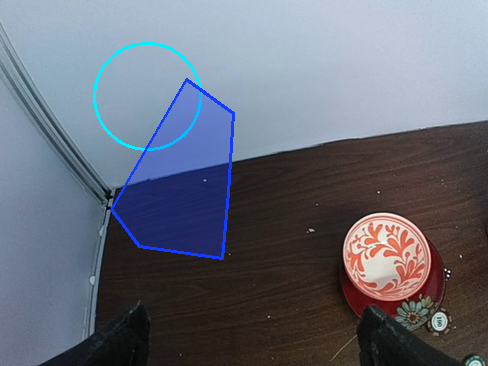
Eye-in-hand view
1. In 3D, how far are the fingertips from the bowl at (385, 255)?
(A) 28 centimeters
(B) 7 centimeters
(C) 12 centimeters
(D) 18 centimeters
A
